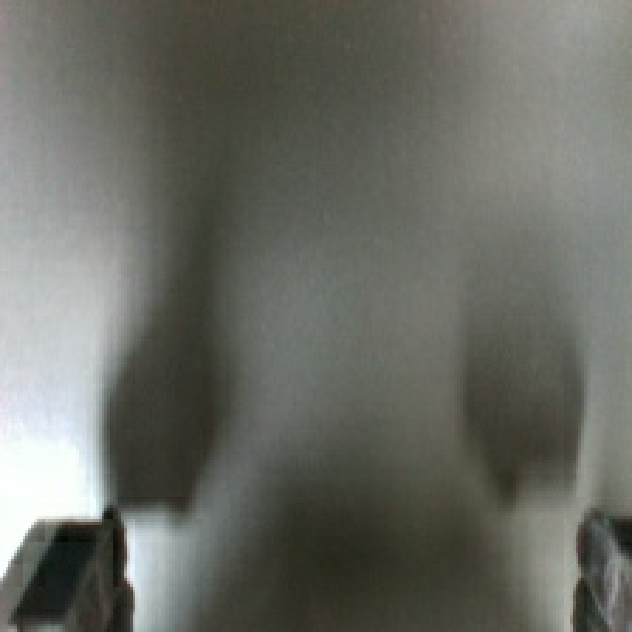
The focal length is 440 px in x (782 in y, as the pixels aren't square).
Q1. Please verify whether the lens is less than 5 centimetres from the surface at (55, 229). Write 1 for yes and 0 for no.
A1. 0

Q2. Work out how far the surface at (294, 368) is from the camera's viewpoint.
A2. 8.4 centimetres.

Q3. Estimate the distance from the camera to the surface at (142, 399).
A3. 8.4 centimetres.

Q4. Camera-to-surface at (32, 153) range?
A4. 7.5 centimetres.

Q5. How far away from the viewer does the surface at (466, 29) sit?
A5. 7.4 centimetres.

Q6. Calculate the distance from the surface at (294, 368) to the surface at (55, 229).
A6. 4.4 centimetres.

